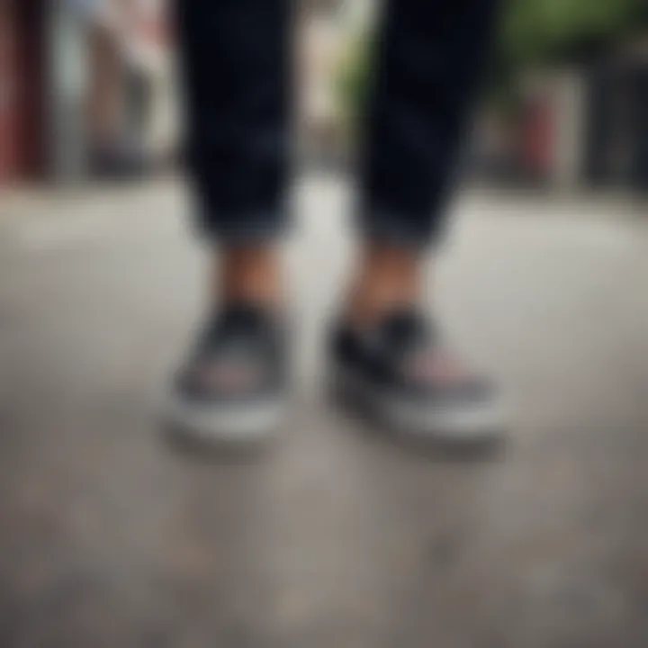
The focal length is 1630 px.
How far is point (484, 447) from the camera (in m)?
1.917
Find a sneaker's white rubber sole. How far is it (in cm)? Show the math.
Position in the image: (422, 414)
Opposite edges: (332, 391), (503, 432)
Span in pixels = sqrt((503 - 332)^2 + (432 - 391)^2) = 176 px
Real span: about 21.0 cm
Depth = focal length * real span / span in pixels = 1630 * 21.0 / 176 = 194.5 cm
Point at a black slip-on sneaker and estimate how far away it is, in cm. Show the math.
Position in the image: (412, 382)
Opposite edges: (333, 338), (502, 430)
Span in pixels = sqrt((502 - 333)^2 + (430 - 338)^2) = 192 px
Real span: about 23.6 cm
Depth = focal length * real span / span in pixels = 1630 * 23.6 / 192 = 200.4 cm
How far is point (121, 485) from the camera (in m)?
1.757
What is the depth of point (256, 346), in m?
1.999
